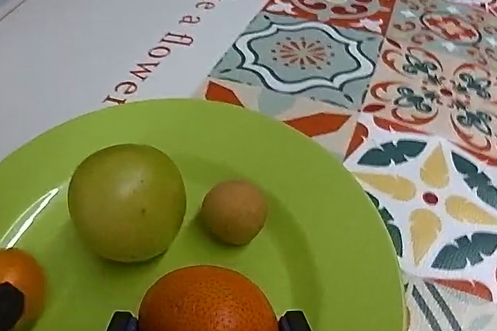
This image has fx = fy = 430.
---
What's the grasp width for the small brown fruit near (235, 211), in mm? Close to 27 mm.
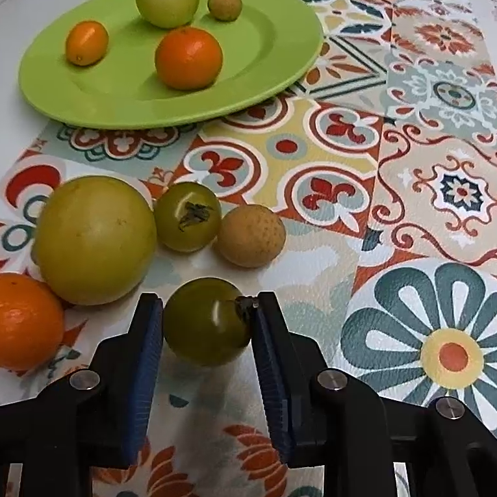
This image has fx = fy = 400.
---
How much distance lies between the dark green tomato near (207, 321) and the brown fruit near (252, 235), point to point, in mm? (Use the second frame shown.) Looks like 51 mm.
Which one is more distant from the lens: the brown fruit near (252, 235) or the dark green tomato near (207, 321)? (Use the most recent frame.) The brown fruit is further away.
